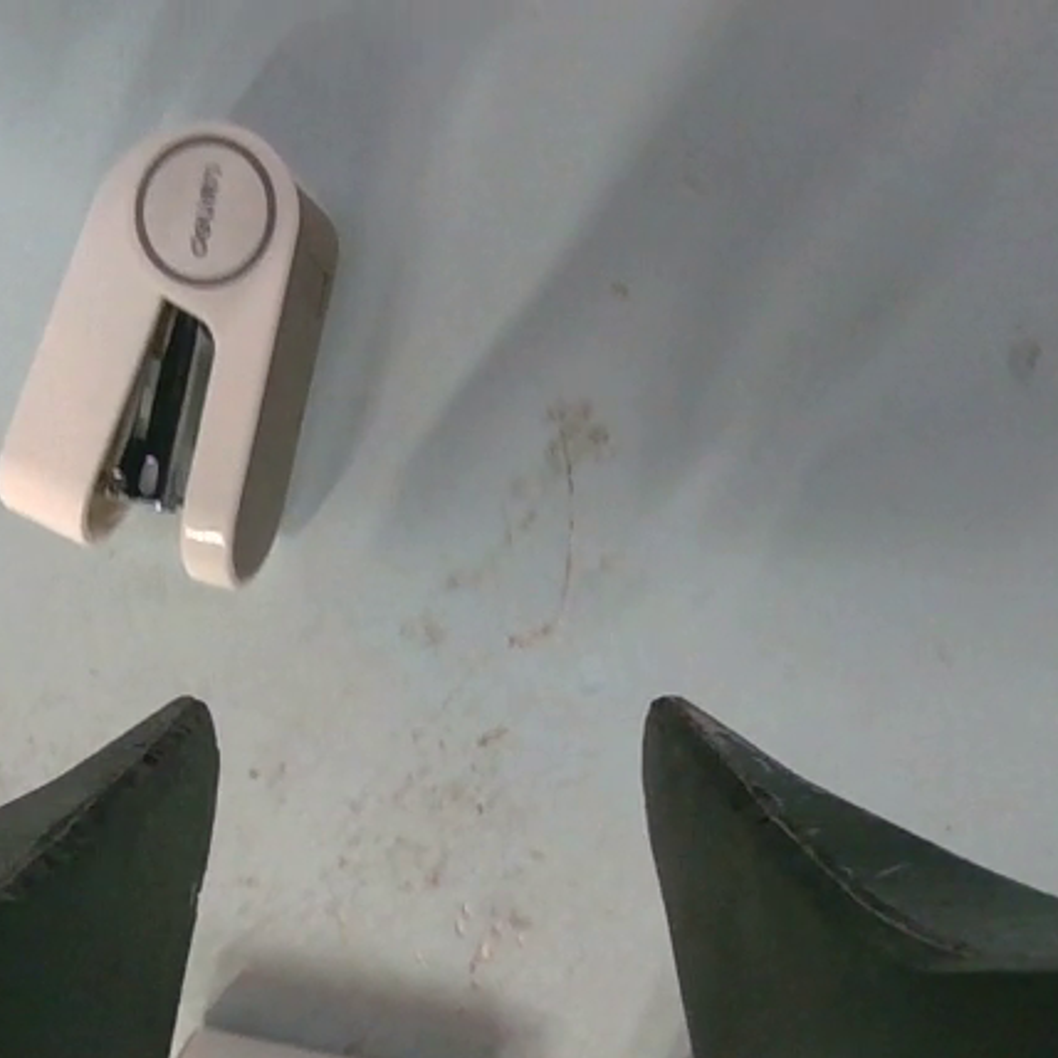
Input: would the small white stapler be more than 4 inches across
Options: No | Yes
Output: No
